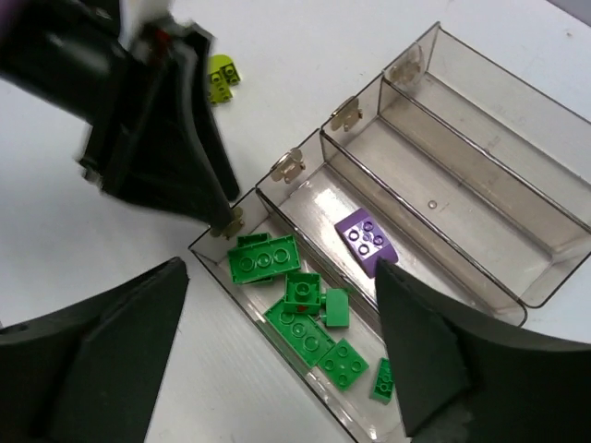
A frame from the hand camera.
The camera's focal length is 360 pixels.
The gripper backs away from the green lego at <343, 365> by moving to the left.
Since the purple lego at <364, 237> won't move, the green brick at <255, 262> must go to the right in the image to meet it.
